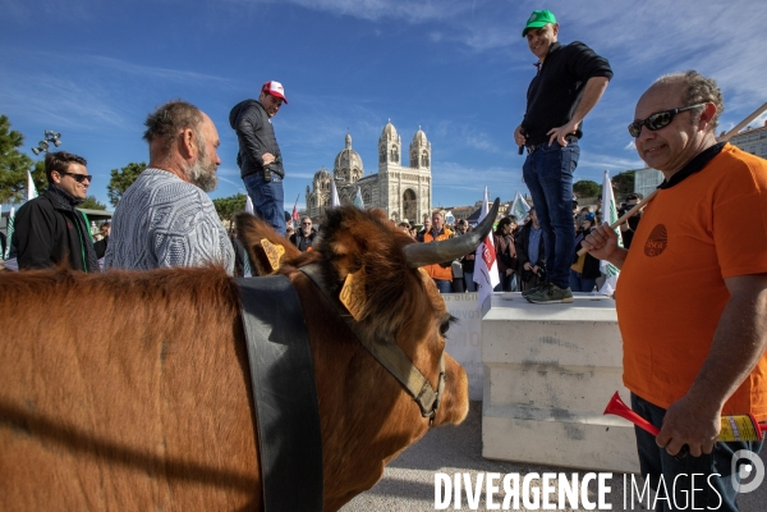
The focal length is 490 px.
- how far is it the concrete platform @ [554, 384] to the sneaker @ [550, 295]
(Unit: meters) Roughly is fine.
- around 0.6 m
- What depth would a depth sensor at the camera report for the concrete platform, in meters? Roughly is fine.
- around 2.5 m
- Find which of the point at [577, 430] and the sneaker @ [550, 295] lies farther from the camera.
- the sneaker @ [550, 295]
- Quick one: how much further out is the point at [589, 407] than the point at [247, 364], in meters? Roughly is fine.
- around 1.4 m
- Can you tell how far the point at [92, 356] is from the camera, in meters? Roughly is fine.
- around 0.9 m
